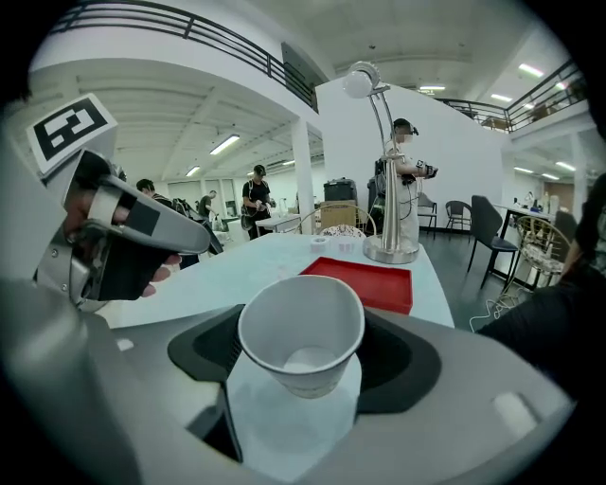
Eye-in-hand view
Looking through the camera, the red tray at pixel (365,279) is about two hundred fifty millimetres away.
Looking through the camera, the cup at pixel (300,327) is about one hundred four millimetres away.
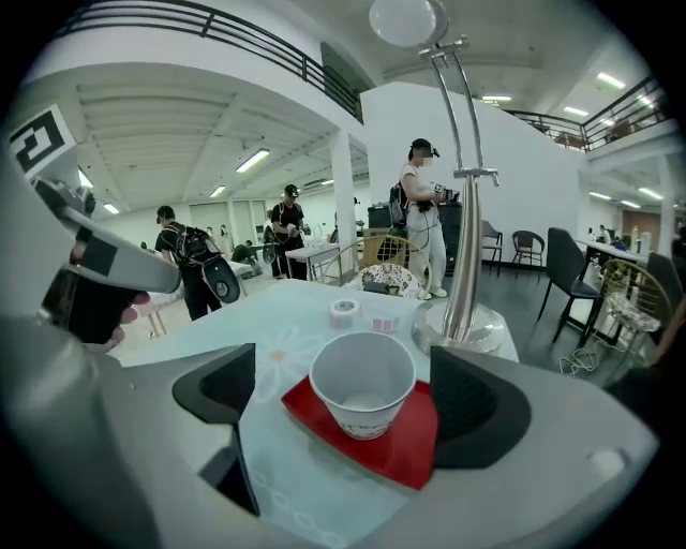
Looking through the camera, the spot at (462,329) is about one hundred ninety-eight millimetres away.
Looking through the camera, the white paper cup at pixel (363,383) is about one hundred forty-seven millimetres away.
